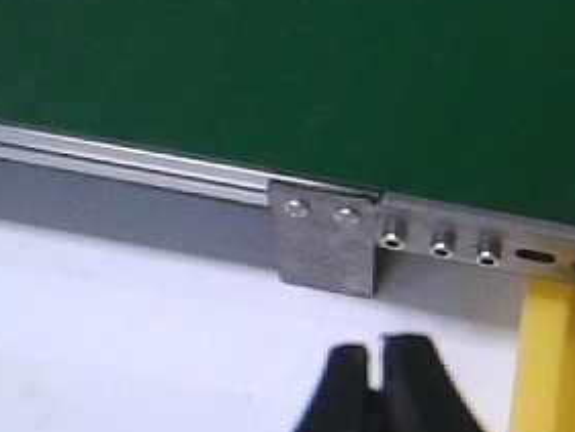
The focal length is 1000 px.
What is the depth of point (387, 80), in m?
0.317
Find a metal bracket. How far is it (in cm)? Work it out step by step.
Position in the image: (326, 234)
Edges: (274, 232), (376, 246)
Span in the image = sqrt((376 - 274)^2 + (246 - 232)^2) = 103 px
Physical span ≈ 3.3 cm
Depth = focal length * physical span / span in the image = 1000 * 3.3 / 103 = 32.0 cm
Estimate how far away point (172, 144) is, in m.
0.303
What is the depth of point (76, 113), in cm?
30.7
